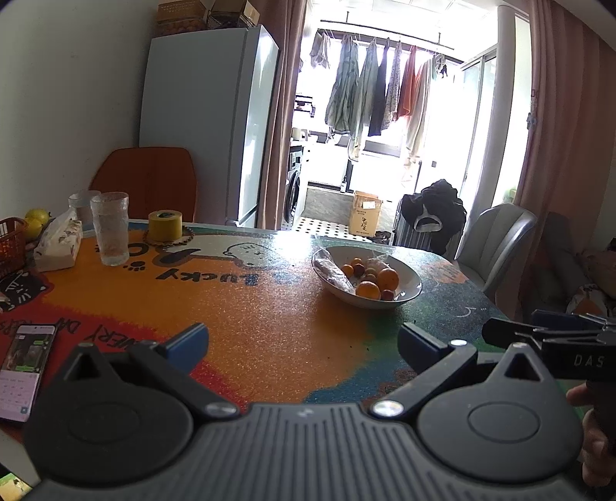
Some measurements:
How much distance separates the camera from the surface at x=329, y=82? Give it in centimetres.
235.5 cm.
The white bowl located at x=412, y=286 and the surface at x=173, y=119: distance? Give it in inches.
44.0 in.
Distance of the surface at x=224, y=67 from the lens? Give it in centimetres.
92.4 cm.
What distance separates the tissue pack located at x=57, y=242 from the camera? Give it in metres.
0.382 m.
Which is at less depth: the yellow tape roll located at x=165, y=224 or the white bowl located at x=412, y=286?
The white bowl.
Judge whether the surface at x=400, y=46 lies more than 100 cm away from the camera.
Yes.
